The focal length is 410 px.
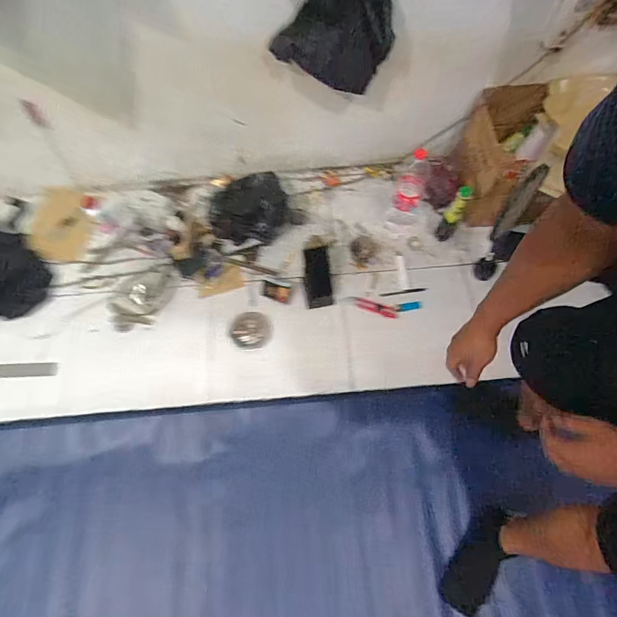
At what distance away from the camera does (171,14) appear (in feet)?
3.012

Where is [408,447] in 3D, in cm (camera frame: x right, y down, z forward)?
(27.5, 38.0, 112.2)

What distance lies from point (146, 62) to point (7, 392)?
961mm

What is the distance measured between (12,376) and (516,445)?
139.5 cm

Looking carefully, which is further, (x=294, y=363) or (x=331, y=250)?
(x=331, y=250)

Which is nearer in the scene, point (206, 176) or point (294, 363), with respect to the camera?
point (294, 363)

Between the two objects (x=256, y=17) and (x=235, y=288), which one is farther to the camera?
(x=235, y=288)

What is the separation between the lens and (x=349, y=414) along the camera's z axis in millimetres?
1144

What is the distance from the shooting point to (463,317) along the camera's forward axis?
125.2 cm

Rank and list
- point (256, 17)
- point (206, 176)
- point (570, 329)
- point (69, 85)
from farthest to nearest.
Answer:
point (206, 176) → point (69, 85) → point (256, 17) → point (570, 329)

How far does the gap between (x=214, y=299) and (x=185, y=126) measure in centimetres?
53.5

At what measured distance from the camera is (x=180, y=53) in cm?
102.2

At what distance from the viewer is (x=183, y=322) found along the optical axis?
123.3cm

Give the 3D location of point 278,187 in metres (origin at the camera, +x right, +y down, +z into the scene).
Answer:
(-0.103, -0.411, 1.397)

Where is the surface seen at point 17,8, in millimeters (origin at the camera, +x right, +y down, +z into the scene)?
(-619, -638, 871)

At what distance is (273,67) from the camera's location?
106.8cm

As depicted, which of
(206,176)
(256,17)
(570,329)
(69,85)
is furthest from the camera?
(206,176)

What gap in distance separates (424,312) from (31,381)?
1.156 meters

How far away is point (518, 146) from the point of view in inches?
51.08

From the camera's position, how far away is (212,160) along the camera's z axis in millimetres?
1391

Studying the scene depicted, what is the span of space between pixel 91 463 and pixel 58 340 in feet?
1.227

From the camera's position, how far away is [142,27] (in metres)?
0.946

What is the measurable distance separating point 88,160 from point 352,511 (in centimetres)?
131.3
